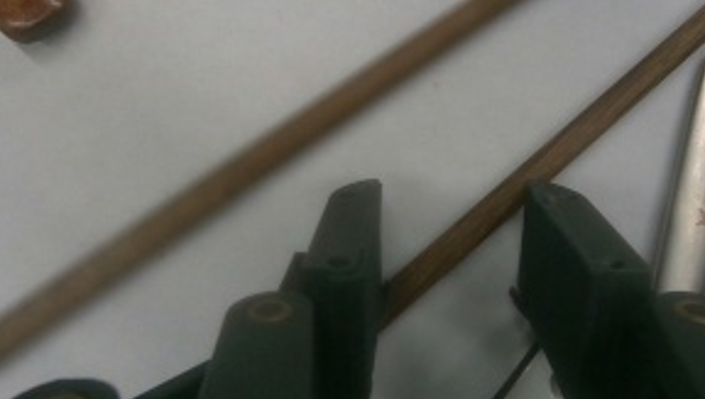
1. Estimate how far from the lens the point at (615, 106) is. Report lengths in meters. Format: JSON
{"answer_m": 0.103}
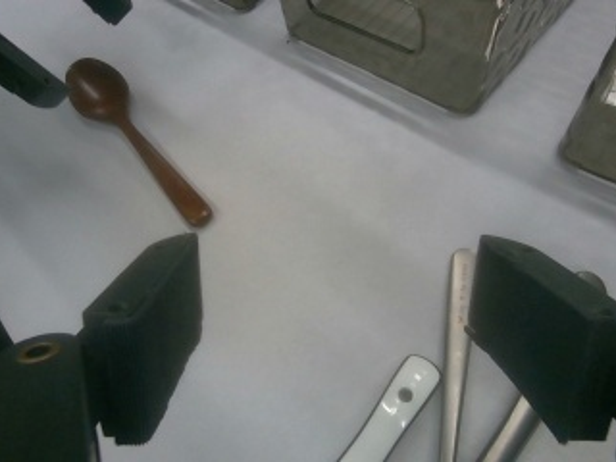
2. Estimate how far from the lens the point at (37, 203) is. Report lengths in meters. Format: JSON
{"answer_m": 0.274}
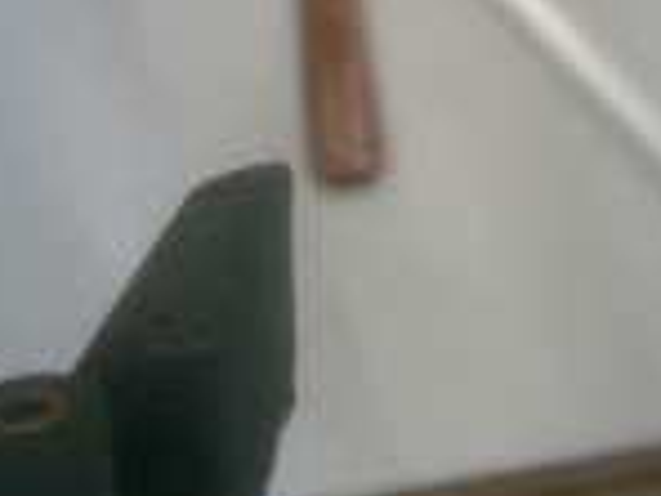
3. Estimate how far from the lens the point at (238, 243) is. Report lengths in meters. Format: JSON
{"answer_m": 0.085}
